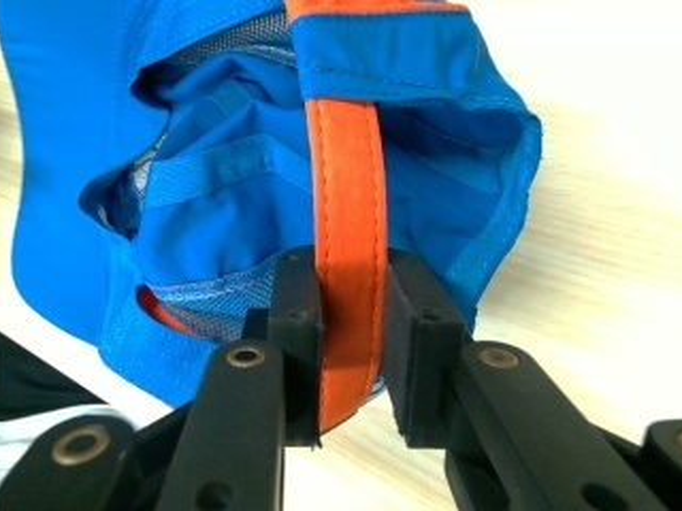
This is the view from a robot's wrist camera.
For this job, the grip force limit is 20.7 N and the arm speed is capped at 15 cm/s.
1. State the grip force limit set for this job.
The grip force limit is 20.7 N.
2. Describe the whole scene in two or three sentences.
A blue fabric cap with orange parts and some mesh lies on a pale, wood-grained surface, its brim towards the left. The black jaws of a gripper reach in from the bottom and close around an orange strap. Some black and white material shows at the lower left edge.
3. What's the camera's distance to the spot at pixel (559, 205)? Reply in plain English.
Estimated at 0.152 m.
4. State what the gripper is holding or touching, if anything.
The gripper's jaws are closed around the orange strap on the blue cap.
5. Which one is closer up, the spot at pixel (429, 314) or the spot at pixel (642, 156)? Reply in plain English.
The spot at pixel (429, 314) is nearer the lens.
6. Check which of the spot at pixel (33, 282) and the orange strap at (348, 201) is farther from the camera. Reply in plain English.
The spot at pixel (33, 282) is the farther one.
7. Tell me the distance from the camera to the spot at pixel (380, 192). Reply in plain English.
Around 0.093 m.
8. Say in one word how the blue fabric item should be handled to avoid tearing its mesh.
Gently
